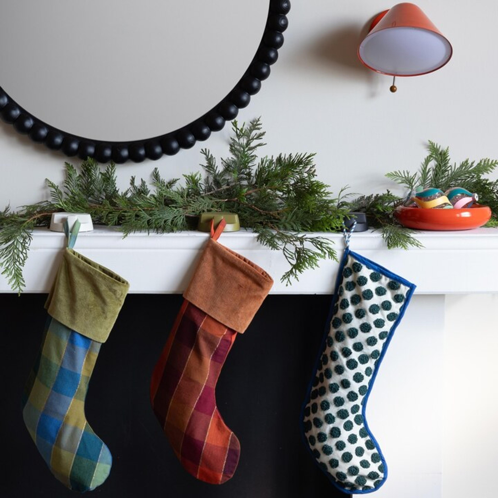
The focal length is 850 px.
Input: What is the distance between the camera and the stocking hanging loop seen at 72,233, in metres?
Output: 1.62 m
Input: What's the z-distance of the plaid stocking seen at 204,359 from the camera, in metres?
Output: 1.63 m
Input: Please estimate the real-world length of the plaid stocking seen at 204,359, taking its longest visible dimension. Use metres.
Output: 0.49 m
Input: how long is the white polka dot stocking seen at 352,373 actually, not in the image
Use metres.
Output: 0.44 m
